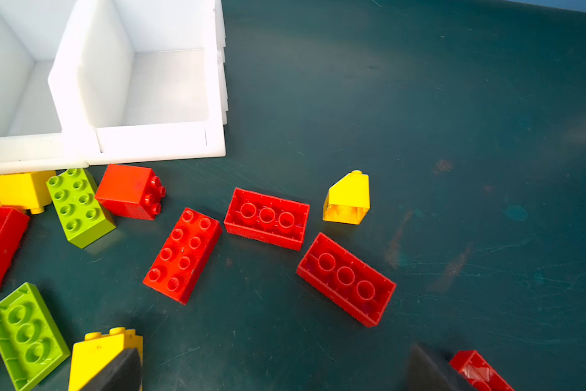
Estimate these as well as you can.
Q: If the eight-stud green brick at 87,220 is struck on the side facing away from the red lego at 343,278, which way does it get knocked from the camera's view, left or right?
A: Right
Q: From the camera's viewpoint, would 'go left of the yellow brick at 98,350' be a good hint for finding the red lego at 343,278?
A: No
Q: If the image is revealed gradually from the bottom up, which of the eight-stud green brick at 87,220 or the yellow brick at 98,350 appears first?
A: The yellow brick
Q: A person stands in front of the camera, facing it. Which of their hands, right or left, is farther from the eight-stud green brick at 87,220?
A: Left
